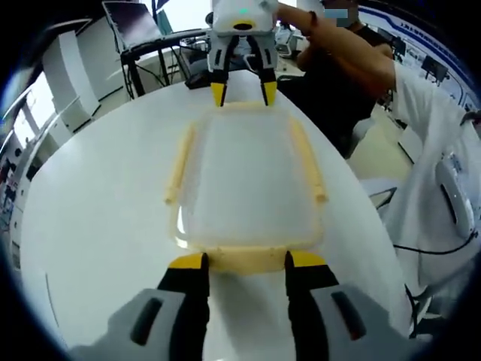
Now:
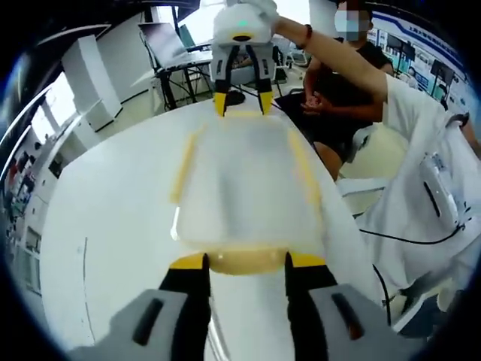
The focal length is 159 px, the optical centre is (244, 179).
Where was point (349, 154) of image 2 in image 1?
[348, 149]
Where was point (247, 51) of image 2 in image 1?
moved
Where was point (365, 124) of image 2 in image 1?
[364, 116]
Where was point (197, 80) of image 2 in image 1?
[176, 72]
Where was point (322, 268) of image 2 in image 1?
on the gripper
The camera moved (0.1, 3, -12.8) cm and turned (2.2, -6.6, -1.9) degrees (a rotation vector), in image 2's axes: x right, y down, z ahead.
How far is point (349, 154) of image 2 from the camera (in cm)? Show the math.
In image 1: (348, 149)
Lens distortion: too large to triangulate
Estimated depth ≈ 62.7 cm
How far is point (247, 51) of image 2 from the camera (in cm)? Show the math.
In image 1: it moved, so can't triangulate
Estimated depth ≈ 18.4 cm
